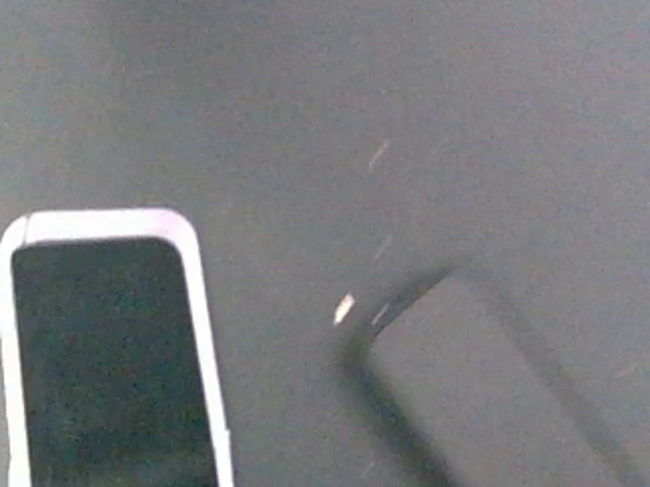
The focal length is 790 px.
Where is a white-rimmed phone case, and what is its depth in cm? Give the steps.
Location: (133, 223)
Edge pixels: (10, 444), (223, 417)
Apparent span = √((223 - 10)² + (444 - 417)²) = 215 px
Actual span ≈ 8.0 cm
Depth = focal length × actual span / apparent span = 790 × 8.0 / 215 = 29.4 cm
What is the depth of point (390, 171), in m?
0.375
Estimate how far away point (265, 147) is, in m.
0.359
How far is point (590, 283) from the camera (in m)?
0.392
